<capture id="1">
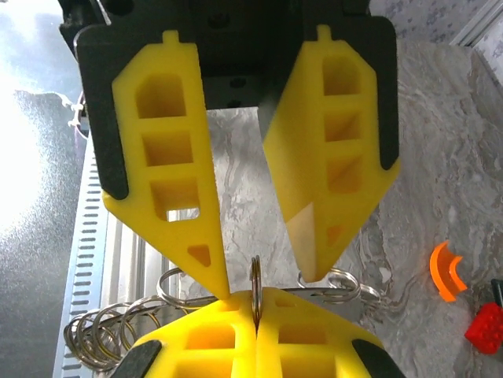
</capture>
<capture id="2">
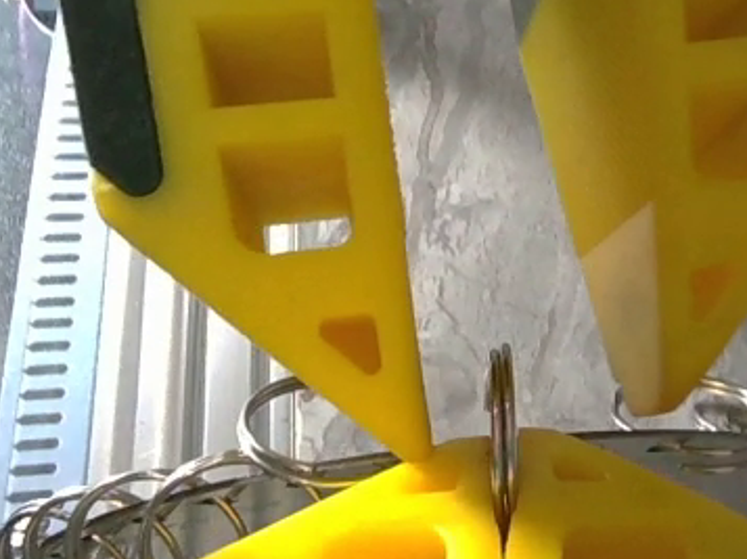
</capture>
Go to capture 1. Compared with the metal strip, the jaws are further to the right in the image.
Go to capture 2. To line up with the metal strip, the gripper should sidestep left.
